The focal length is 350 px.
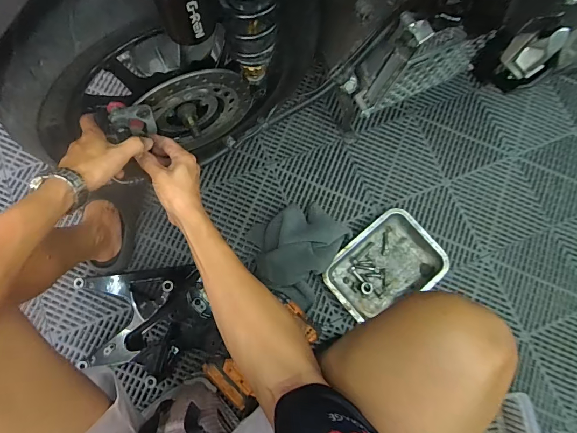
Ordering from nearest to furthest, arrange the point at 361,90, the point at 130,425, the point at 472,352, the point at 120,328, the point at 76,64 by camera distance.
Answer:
the point at 472,352 < the point at 76,64 < the point at 130,425 < the point at 361,90 < the point at 120,328

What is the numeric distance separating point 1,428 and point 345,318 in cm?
64.5

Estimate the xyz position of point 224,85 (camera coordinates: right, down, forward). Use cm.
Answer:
(-9.7, -19.5, 51.2)

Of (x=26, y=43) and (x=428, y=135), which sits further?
(x=428, y=135)

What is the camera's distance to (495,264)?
0.881 meters

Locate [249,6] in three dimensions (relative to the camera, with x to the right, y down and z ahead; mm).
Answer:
(-36, -190, 313)

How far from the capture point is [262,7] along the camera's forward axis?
31.4 cm

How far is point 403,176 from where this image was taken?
90.6 centimetres

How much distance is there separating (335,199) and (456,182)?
0.310m

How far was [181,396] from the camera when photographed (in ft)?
2.025

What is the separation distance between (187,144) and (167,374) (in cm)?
48.0

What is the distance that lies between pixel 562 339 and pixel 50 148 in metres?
1.089

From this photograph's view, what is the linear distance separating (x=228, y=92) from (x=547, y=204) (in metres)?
0.850

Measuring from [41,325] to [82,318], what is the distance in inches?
3.34

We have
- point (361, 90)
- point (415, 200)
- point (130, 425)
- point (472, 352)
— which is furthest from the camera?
point (415, 200)

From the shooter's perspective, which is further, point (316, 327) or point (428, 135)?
point (428, 135)

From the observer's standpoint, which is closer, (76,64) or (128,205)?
(76,64)

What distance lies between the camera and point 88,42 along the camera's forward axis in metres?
0.342

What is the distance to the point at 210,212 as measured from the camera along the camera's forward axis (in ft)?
2.656

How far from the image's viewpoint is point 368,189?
0.888 meters

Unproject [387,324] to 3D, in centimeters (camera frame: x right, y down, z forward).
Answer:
(9.7, 10.7, 35.8)

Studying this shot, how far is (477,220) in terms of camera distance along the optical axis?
904mm

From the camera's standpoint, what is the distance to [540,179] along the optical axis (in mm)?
957
